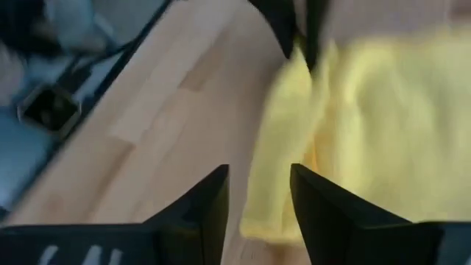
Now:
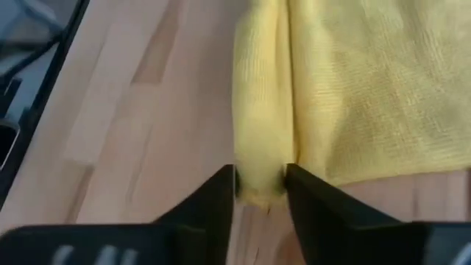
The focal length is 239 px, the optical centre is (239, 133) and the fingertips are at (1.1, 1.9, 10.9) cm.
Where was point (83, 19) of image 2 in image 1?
[148, 37]
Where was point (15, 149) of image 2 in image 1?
[72, 121]
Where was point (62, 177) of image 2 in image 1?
[106, 148]
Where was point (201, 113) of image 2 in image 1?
[230, 119]
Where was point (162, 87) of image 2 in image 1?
[201, 94]
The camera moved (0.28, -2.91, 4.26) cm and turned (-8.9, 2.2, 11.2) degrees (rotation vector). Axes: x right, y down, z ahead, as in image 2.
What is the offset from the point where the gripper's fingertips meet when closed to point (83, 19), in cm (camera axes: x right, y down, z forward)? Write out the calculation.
Same point in image 1: (148, 37)
Lens distortion: small, but the point shifts too little to triangulate reliably
Estimated depth ≈ 24.0 cm
Right of the camera ≈ -15.9 cm
Down from the camera ≈ -11.6 cm
Offset = (right, down, depth) - fingertips = (-15.9, -11.6, 24.0) - (1.1, 1.9, 10.9) = (-17.0, -13.5, 13.1) cm
Would the fingertips close on that exact spot? no
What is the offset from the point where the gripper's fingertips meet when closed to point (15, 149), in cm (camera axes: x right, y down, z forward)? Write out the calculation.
Same point in image 1: (72, 121)
Lens distortion: small
Corrected for the turn = (72, 121) rotated by (8.9, -2.2, -11.2) degrees = (54, 118)
Disparity in x = 54 - 15 = 39 px
Pixels from centre = 54 - 239 = -185 px
Depth = (focal length * move right - pixels from centre * move ahead) / disparity = (239 * 0.28 - (-185) * 4.26) / 39 = (66.92 - (-788.1)) / 39 = 855.02 / 39 = 21.9 cm
Right of the camera ≈ -20.8 cm
Down from the camera ≈ 1.5 cm
Offset = (right, down, depth) - fingertips = (-20.8, 1.5, 21.9) - (1.1, 1.9, 10.9) = (-21.9, -0.4, 11.0) cm
Would the fingertips close on that exact spot? no
